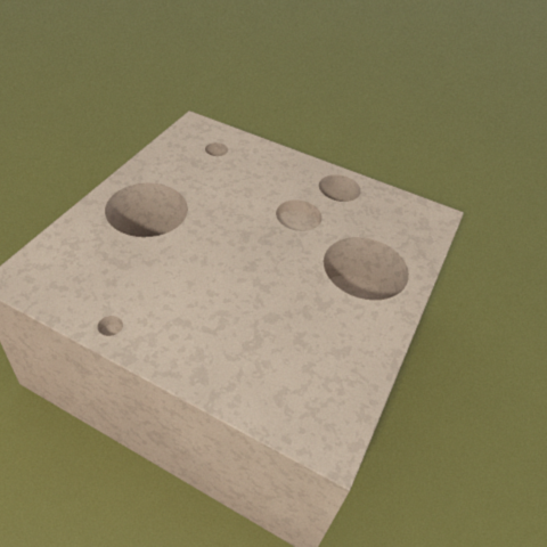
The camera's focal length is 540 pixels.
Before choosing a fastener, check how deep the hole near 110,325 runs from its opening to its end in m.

0.006 m

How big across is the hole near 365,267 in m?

0.040 m

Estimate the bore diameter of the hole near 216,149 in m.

0.013 m

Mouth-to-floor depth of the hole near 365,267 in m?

0.028 m

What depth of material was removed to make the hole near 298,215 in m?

0.007 m

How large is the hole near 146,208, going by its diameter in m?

0.041 m

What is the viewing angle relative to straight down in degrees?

43 deg

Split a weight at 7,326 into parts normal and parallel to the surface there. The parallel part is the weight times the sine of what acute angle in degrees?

90 deg

